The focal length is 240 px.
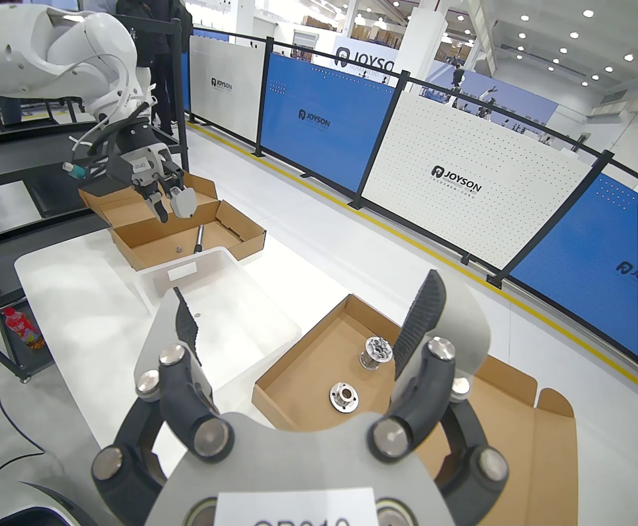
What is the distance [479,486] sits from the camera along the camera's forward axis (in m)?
0.06

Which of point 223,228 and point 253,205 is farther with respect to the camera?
point 253,205

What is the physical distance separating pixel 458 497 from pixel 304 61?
8.879ft

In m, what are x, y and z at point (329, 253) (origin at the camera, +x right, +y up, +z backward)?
(0.125, 0.071, -1.719)

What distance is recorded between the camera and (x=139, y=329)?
1.534ft

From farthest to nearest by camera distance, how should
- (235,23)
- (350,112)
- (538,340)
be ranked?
(235,23) → (350,112) → (538,340)

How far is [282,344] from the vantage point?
0.51m

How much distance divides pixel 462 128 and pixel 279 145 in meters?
1.71

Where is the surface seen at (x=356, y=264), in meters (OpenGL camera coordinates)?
(0.307, -0.006, -1.689)

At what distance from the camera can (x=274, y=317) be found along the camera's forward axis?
538 mm

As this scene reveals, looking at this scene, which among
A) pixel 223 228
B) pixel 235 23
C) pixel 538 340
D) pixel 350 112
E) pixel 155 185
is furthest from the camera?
pixel 235 23

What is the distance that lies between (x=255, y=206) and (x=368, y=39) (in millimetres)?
3933

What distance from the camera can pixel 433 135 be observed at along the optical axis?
1.66 metres

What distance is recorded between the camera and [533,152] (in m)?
1.36

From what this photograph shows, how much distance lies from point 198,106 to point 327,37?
2.46 metres

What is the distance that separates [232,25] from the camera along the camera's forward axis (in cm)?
326.0

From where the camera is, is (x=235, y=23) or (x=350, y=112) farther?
(x=235, y=23)

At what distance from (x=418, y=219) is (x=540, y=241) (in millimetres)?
821

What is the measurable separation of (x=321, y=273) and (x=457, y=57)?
5355mm

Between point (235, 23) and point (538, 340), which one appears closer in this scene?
point (538, 340)

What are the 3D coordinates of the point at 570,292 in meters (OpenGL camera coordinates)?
(1.805, -0.178, -1.545)

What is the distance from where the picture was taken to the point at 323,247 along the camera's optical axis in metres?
1.76

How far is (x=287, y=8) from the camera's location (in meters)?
3.79
